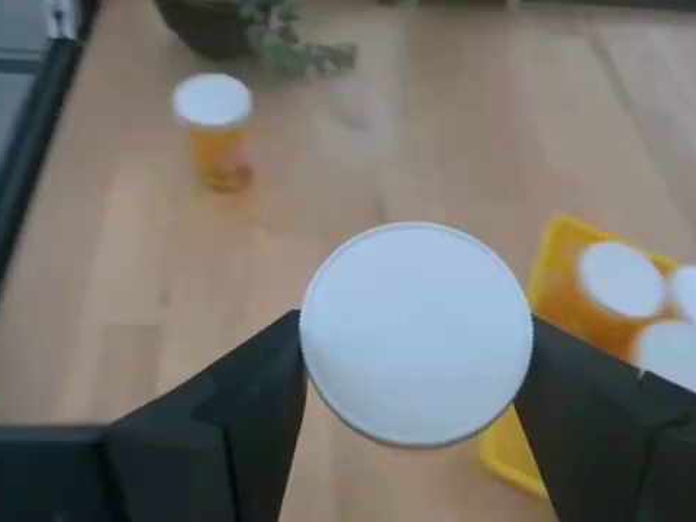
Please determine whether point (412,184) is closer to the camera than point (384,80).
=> Yes.
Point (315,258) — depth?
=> 30.5 cm.
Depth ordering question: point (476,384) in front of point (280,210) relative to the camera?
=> Yes.
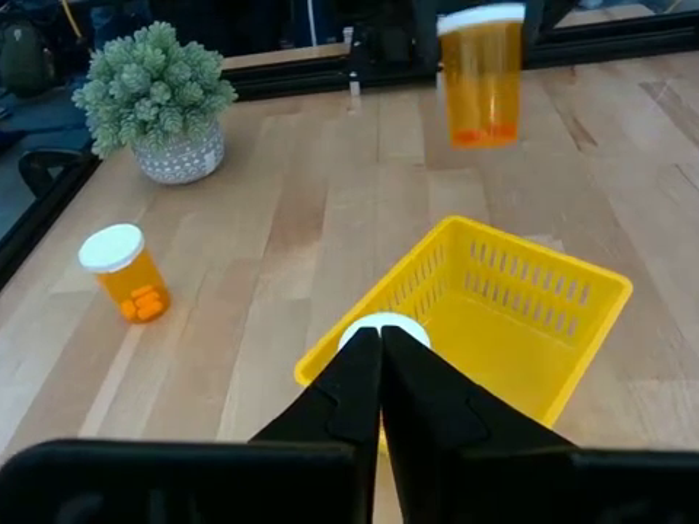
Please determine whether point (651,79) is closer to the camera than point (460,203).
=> No.
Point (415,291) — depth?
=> 29.7 cm.
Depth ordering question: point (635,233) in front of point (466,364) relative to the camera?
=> No.
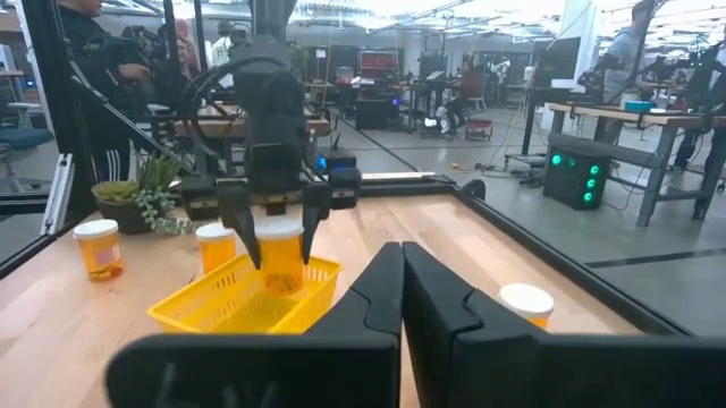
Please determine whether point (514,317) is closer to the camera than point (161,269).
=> Yes.
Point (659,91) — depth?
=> 320.8 cm.
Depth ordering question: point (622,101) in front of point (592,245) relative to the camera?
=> No.
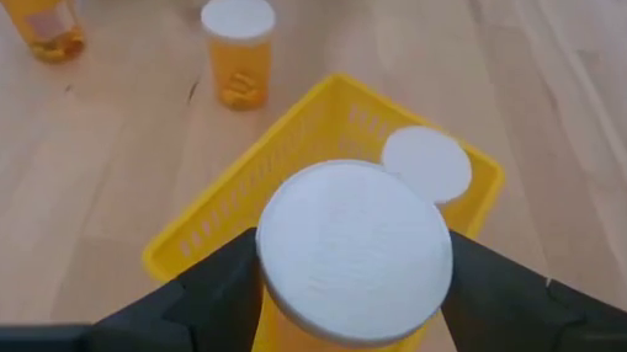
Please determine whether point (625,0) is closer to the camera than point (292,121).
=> No.
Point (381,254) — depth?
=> 10.5 cm.
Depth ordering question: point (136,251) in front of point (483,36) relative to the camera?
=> Yes.
